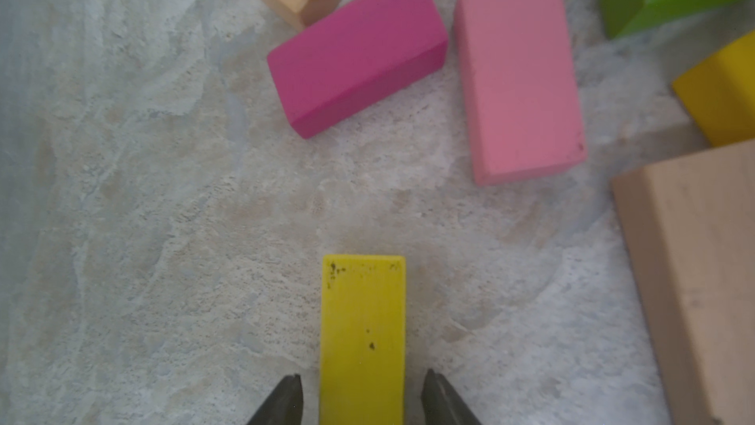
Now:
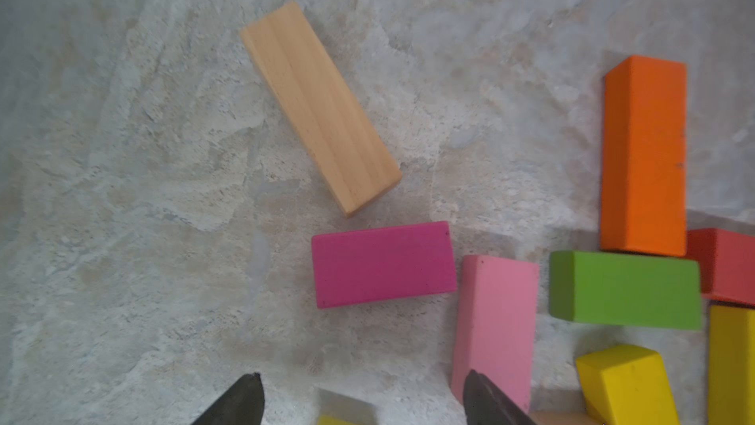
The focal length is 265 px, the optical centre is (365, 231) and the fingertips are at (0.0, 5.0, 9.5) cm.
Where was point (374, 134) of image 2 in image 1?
out of view
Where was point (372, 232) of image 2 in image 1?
[330, 17]
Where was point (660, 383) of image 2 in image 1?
out of view
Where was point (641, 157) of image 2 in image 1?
out of view
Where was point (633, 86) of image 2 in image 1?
out of view
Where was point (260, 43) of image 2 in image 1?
out of view
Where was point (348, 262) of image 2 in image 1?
[309, 61]
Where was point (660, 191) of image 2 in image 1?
out of view
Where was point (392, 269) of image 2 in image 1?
[359, 47]
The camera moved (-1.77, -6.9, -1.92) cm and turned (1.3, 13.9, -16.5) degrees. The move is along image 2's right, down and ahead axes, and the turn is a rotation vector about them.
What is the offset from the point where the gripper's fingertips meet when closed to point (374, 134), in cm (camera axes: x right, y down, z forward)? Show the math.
Match in image 1: out of view, so can't triangulate
Depth ≈ 11.1 cm
Right of the camera ≈ 0.4 cm
Down from the camera ≈ -3.8 cm
Offset = (right, down, depth) - fingertips = (0.4, -3.8, 11.1) - (0.0, 5.0, 9.5) = (0.4, -8.8, 1.6) cm
If I closed now, would that point be between the fingertips? no
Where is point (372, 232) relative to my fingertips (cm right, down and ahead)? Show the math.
Match in image 1: (330, 17)
Lens distortion: small
With the camera's turn undone = (330, 17) rotated by (-1.3, -13.9, 16.5) degrees = (328, 9)
Disparity in y = 9 - 232 = -223 px
Pixels from centre = 9 - 231 = -222 px
Depth = (focal length × move down - pixels from centre × move ahead) / disparity = (265 × (-6.9) - (-222) × (-1.92)) / (-223) = (-1828.5 - 426.24) / (-223) = -2254.74 / (-223) = 10.1 cm
Right of the camera = (x - centre x) × depth / focal length = (372 - 365) × 10.1 / 265 = 0.3 cm
Down from the camera = (y - centre y) × depth / focal length = (232 - 231) × 10.1 / 265 = 0.0 cm
Offset = (right, down, depth) - fingertips = (0.3, 0.0, 10.1) - (0.0, 5.0, 9.5) = (0.3, -5.0, 0.6) cm
If I closed now, would that point be between the fingertips? no
